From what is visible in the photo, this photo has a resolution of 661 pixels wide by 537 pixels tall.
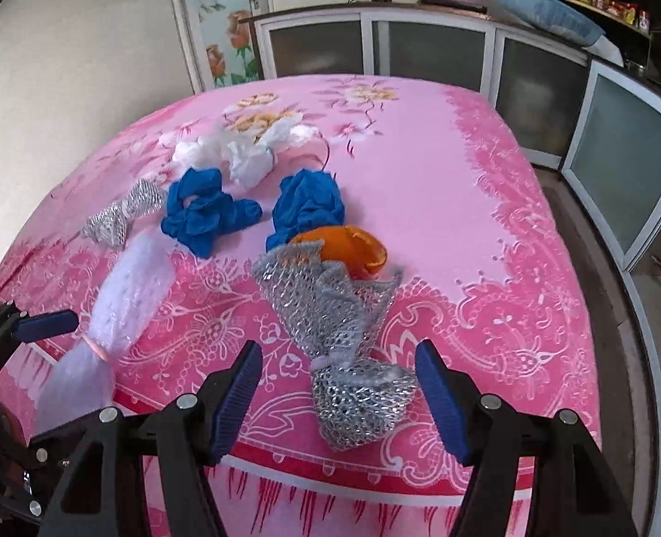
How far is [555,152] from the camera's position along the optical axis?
96.3 cm

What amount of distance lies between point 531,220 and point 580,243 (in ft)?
3.491

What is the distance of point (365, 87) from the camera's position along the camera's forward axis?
0.442 meters

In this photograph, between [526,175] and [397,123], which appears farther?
[397,123]

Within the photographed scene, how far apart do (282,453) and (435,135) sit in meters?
0.348

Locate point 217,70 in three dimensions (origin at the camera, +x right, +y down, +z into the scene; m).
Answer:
(-0.837, -1.444, 1.619)

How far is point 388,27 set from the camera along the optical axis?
758 mm

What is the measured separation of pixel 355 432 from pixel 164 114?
27.46 inches

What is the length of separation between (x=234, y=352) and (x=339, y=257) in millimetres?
82

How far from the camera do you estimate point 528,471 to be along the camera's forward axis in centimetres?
9.2

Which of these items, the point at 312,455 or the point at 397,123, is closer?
the point at 312,455

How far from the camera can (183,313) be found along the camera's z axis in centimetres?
17.5

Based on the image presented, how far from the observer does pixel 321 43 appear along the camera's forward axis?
33.93 inches

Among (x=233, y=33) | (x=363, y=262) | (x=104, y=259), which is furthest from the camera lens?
(x=233, y=33)

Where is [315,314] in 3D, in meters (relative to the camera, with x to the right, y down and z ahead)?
(-0.007, 0.020, 0.124)

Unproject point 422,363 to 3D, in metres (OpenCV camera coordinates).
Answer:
(0.037, 0.038, 0.107)

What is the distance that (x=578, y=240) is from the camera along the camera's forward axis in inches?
33.70

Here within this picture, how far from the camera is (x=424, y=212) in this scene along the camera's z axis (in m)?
0.217

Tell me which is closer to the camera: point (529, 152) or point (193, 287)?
point (193, 287)

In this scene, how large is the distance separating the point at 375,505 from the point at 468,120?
1.446 feet

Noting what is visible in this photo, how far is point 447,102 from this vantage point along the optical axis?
387 mm

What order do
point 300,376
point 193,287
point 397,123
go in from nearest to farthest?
point 300,376 < point 193,287 < point 397,123

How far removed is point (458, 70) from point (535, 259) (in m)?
1.046
